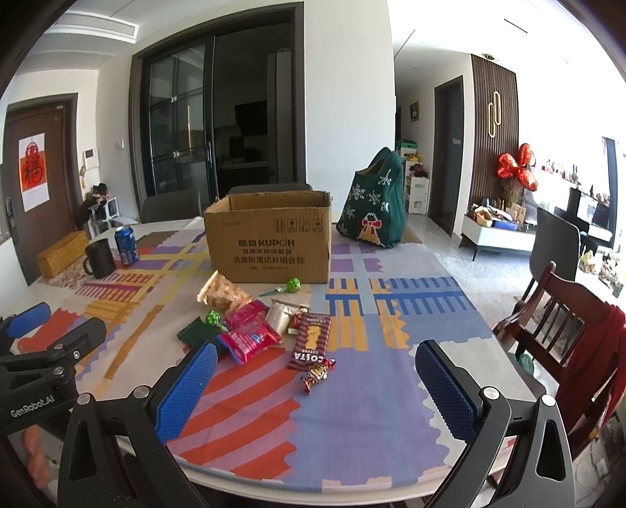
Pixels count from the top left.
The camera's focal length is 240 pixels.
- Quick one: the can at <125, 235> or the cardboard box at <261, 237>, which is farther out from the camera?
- the can
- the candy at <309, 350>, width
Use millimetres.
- 41 mm
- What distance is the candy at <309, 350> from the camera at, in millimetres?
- 300 mm
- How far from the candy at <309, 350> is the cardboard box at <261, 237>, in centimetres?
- 21.4 cm
